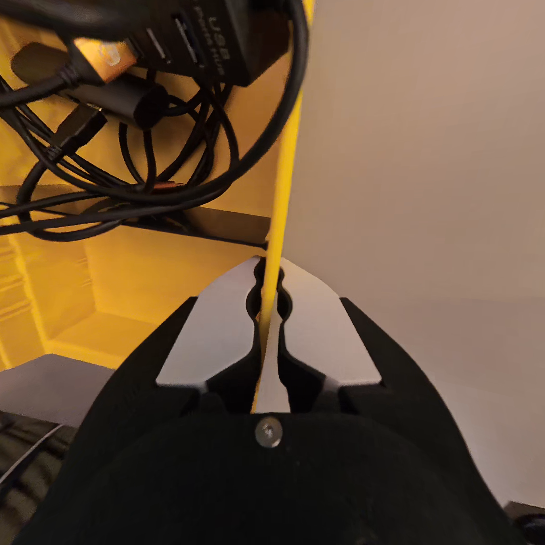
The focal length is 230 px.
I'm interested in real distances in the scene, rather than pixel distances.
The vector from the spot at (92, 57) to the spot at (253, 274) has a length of 0.108 m.
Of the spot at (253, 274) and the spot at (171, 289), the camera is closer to the spot at (253, 274).
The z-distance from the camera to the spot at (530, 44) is 0.126 m.
